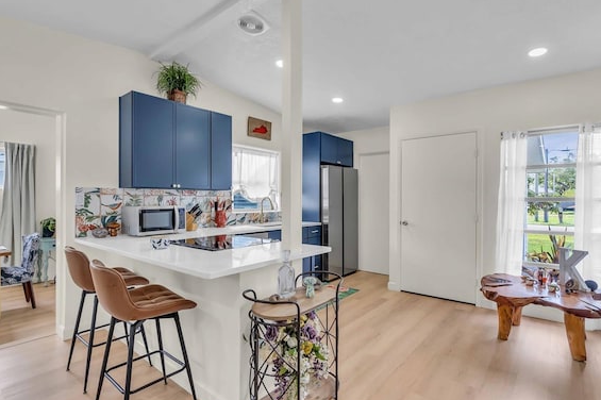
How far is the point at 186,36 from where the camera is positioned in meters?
2.83

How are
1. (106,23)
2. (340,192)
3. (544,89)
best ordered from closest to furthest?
(106,23)
(544,89)
(340,192)

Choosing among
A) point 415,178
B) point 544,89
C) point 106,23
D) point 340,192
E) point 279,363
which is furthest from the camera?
point 340,192

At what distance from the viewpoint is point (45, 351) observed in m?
2.63

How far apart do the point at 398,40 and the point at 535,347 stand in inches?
110

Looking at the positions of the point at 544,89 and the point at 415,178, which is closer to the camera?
the point at 544,89

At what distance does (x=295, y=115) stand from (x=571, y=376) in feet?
8.55

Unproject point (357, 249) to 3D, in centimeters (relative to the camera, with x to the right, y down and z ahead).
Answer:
(96, 82, 533)

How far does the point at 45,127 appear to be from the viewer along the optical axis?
186 inches

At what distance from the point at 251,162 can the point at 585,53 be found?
3.70 metres

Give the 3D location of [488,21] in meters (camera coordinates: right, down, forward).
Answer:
(1.40, -1.33, 2.34)

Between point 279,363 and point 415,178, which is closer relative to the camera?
point 279,363

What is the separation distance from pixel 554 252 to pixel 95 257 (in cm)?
449

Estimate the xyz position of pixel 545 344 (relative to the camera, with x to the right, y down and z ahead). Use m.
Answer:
(2.07, 1.22, 2.69)

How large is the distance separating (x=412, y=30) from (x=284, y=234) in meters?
1.92

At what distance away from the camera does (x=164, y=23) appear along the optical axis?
2.67 metres

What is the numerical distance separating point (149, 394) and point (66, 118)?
7.77 feet

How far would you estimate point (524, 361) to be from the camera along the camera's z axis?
7.94ft

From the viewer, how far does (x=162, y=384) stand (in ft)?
7.08

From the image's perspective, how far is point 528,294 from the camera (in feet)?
8.37

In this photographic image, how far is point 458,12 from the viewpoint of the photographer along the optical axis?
2.27 metres

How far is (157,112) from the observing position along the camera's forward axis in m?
3.14

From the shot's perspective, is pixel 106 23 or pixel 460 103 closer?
pixel 106 23
